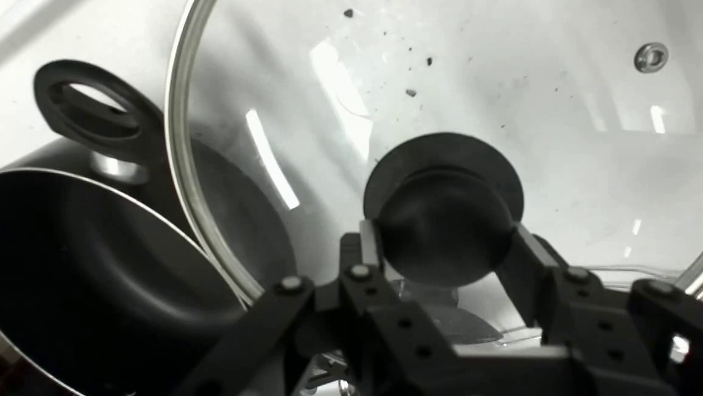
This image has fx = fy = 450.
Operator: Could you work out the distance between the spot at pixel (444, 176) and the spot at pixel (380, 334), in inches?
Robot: Looks like 2.9 inches.
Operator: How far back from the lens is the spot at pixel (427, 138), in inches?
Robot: It's about 6.5 inches away.
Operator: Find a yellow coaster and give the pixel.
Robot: This photo doesn't show any yellow coaster.
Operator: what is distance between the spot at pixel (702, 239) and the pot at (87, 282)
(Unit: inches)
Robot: Around 20.1 inches, point to point.
